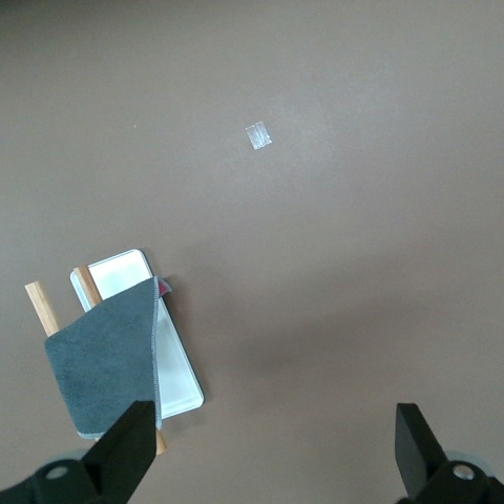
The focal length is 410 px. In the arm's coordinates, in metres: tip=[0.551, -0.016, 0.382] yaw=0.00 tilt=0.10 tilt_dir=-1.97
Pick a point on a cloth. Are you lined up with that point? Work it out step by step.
Cloth: pixel (107, 362)
Spot straight below the gripper: (306, 251)
Error right in the picture ~ -0.221 m
Error up in the picture ~ -0.102 m
Picture right, in the arm's axes = (cos(yaw), sin(yaw)) = (cos(0.00), sin(0.00)) = (1.000, 0.000)
Picture up, in the arm's axes = (-sin(yaw), cos(yaw)) = (0.000, 1.000)
Move = error right * picture right + error up * picture up = -0.221 * (1.000, 0.000) + (-0.102) * (0.000, 1.000) = (-0.221, -0.102) m
New position = tip + move = (0.551, -0.016) + (-0.221, -0.102) = (0.330, -0.118) m
Distance to move = sqrt((-0.221)**2 + (-0.102)**2) = 0.243 m
Lined up (within 0.02 m)? 0.243 >= 0.02, so no
